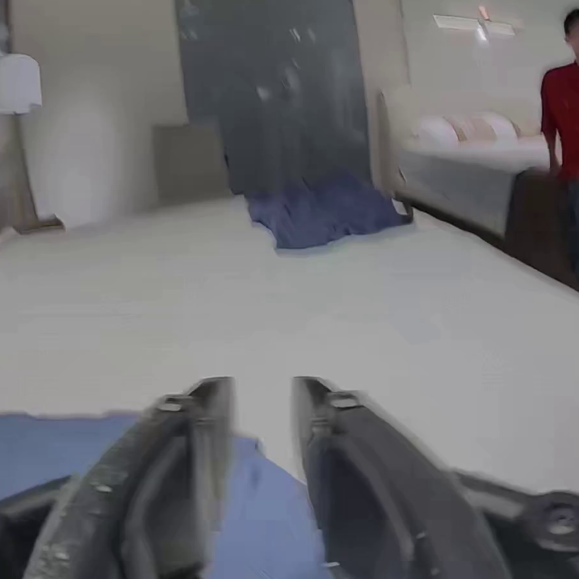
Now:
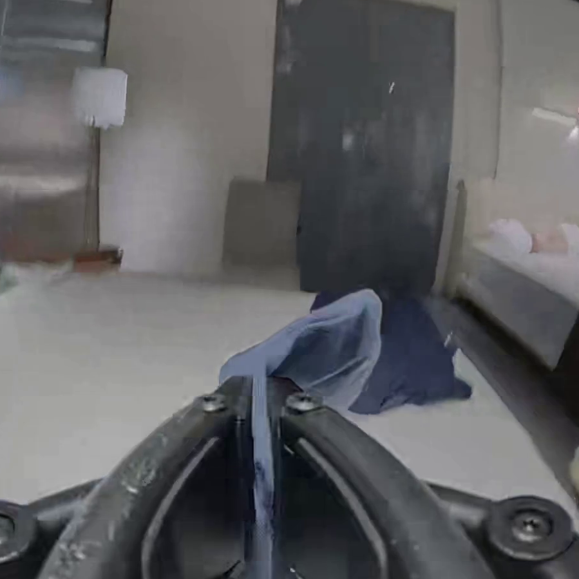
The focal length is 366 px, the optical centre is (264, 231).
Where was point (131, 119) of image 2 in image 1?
[47, 102]
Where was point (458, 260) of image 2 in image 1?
[390, 165]
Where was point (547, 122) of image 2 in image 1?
[451, 30]
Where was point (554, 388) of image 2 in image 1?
[510, 252]
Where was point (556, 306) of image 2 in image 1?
[492, 179]
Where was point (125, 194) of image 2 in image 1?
[57, 180]
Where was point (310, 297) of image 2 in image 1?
[247, 202]
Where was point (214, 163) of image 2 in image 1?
[136, 129]
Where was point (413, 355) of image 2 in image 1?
[344, 204]
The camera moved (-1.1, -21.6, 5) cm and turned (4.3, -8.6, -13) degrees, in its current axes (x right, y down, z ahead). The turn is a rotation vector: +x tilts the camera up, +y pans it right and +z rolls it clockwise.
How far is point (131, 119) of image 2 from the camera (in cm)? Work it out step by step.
In image 1: (47, 102)
Lens distortion: too large to triangulate
Depth: about 267.9 cm
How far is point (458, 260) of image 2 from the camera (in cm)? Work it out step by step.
In image 1: (390, 165)
Lens distortion: too large to triangulate
Depth: about 261.6 cm
